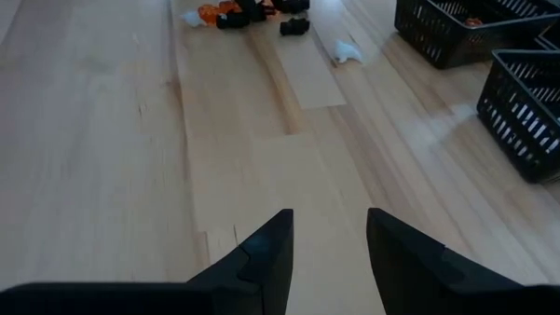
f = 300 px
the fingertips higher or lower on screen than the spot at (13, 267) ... higher
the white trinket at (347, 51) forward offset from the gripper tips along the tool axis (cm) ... 23.1
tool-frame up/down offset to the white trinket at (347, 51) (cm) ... up 5.9
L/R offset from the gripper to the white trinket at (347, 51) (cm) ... right 3.5
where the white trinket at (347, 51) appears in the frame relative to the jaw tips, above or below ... above
